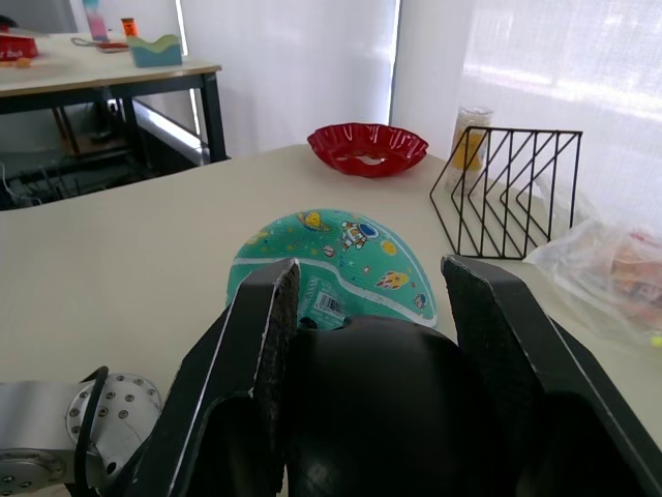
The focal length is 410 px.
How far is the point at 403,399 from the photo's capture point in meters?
0.068

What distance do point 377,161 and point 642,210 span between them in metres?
0.474

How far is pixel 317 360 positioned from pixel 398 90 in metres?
1.038

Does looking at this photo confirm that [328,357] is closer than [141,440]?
Yes

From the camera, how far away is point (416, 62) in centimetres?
94.8

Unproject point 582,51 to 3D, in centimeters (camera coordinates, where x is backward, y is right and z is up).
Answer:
(-67.3, 42.0, 32.7)

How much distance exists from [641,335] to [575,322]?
0.060 meters

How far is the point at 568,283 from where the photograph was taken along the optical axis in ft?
1.447

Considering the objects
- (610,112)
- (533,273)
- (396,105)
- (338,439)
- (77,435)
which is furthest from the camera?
(396,105)

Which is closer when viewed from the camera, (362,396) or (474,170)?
(362,396)

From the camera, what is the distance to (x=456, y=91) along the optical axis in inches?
34.84

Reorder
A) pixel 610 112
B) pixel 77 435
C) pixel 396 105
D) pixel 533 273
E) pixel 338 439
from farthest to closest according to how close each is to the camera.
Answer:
1. pixel 396 105
2. pixel 610 112
3. pixel 533 273
4. pixel 77 435
5. pixel 338 439

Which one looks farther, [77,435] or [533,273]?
[533,273]

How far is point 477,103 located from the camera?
2.806ft

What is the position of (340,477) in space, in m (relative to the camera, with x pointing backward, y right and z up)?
(-0.061, 0.001, -0.035)

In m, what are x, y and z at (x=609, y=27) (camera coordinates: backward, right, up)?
(-0.634, 0.438, 0.346)

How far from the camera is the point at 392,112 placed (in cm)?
105.0

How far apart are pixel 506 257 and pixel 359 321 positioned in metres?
0.506

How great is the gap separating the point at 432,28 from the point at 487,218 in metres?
0.508

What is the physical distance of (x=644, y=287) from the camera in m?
0.460

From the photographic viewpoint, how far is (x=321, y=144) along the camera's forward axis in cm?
87.0

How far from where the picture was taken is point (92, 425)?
0.787 feet

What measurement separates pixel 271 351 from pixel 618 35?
803mm
